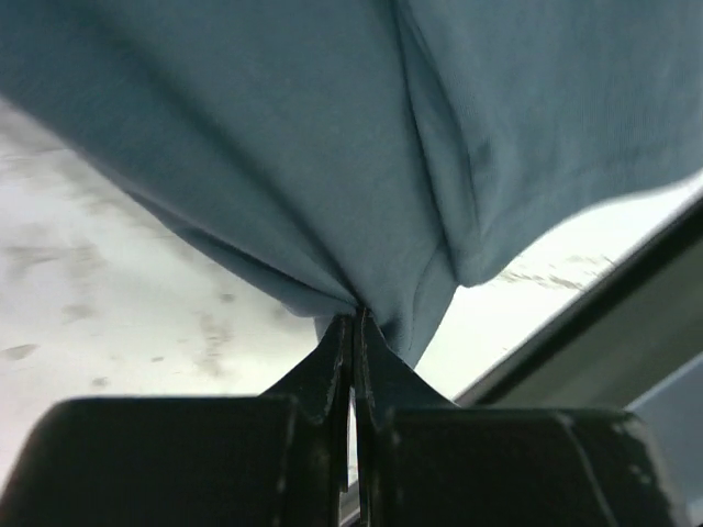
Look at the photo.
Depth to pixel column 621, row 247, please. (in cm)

about 23.0 centimeters

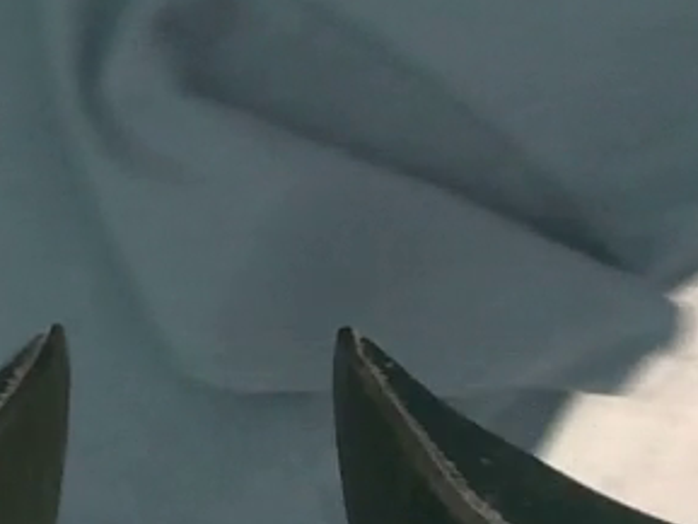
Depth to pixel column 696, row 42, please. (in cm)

about 30.4 centimeters

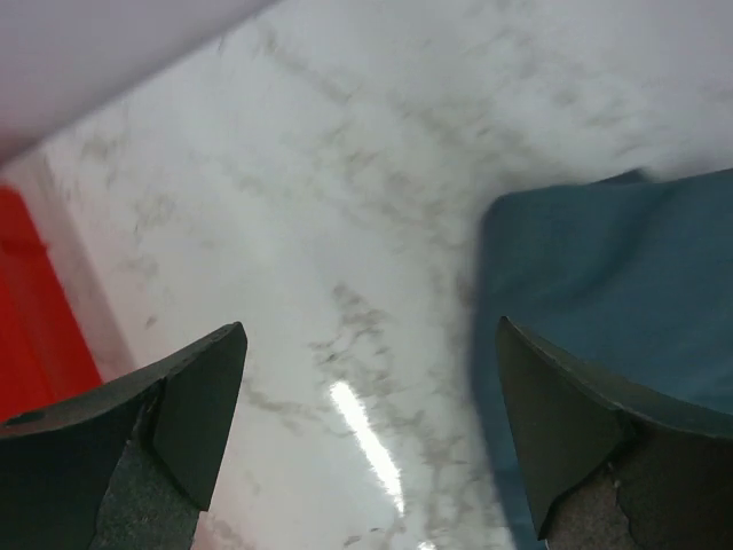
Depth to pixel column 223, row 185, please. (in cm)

about 35.0 centimeters

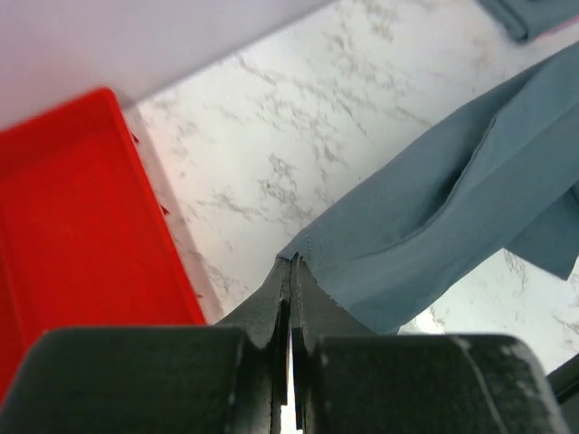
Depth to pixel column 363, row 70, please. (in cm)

about 62.9 centimeters

